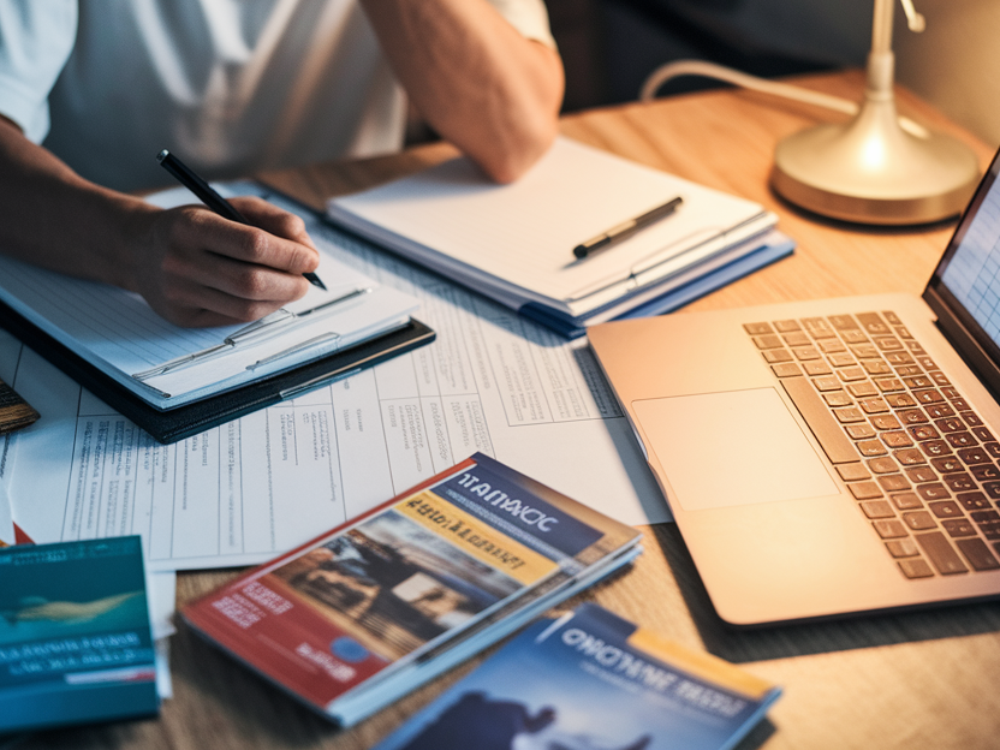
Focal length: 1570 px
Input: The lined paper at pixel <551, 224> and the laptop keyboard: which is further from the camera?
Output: the lined paper
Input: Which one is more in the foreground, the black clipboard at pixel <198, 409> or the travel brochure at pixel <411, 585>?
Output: the travel brochure
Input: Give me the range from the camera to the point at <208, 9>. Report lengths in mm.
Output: around 1262 millimetres
